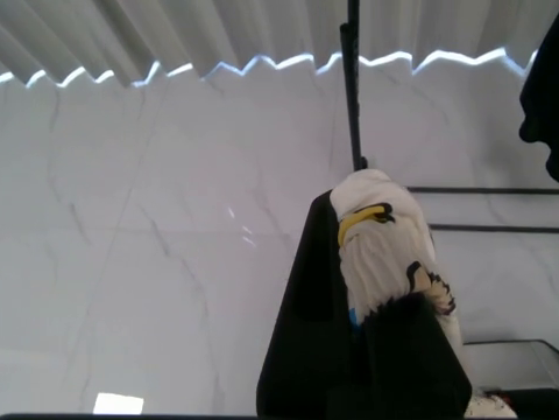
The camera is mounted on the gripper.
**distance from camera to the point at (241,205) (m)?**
Roughly 1.39 m from the viewpoint.

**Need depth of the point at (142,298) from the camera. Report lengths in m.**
I'd say 1.29 m.

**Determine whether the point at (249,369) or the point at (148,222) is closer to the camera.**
The point at (249,369) is nearer.

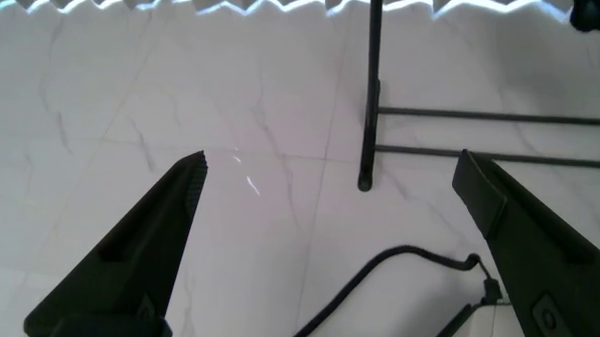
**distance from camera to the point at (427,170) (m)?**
Roughly 0.94 m from the viewpoint.

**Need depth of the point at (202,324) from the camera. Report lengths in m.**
I'd say 0.79 m.

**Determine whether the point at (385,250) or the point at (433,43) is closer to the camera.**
The point at (385,250) is nearer.

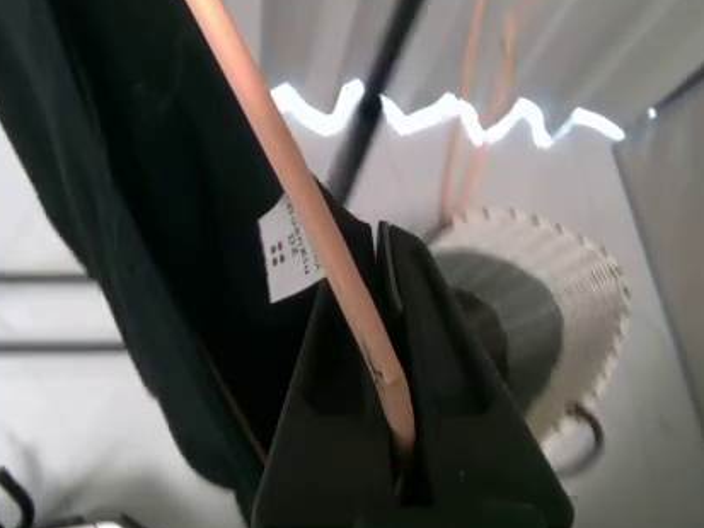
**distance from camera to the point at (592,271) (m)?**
Roughly 0.89 m from the viewpoint.

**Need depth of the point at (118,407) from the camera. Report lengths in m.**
I'd say 1.03 m.

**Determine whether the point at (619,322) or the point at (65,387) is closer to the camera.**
The point at (619,322) is nearer.

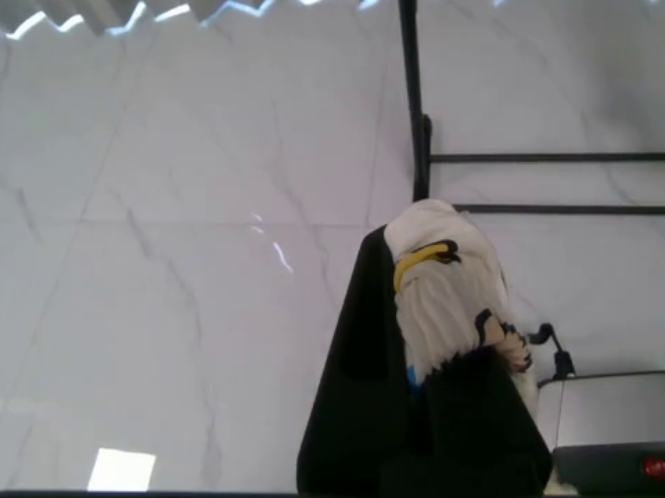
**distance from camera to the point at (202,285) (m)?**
Roughly 1.07 m from the viewpoint.

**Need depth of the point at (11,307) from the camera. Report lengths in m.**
I'd say 1.14 m.

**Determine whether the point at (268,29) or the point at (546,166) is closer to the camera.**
The point at (546,166) is nearer.

